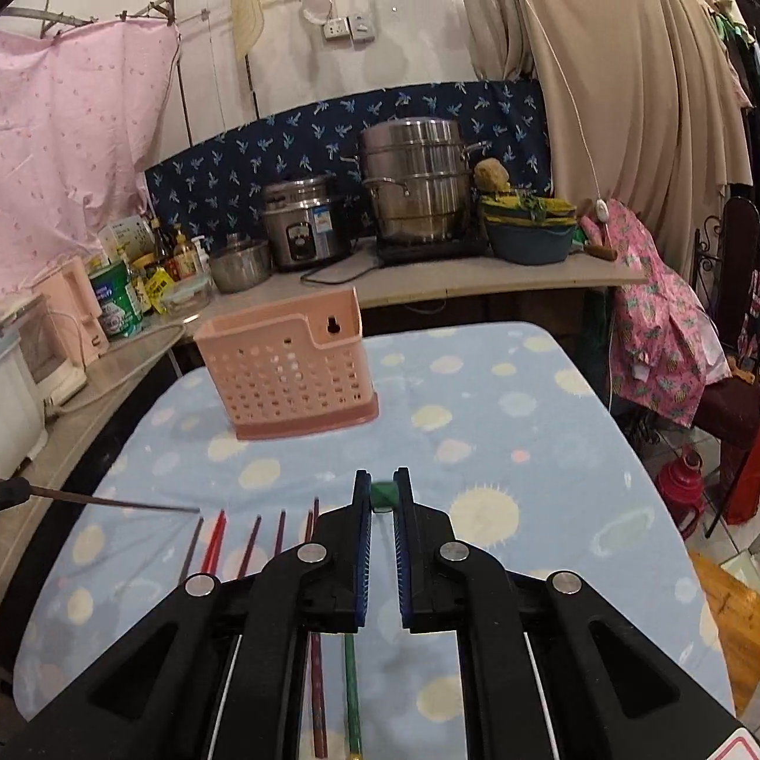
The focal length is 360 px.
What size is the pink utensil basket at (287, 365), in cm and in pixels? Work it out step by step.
True size ≈ 16.1 cm
Opposite edges: (273, 303), (300, 435)
Apparent size = √((300 − 273)² + (435 − 303)²) = 135 px
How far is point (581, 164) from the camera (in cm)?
85.7
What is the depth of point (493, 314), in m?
0.82
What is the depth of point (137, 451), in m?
0.45
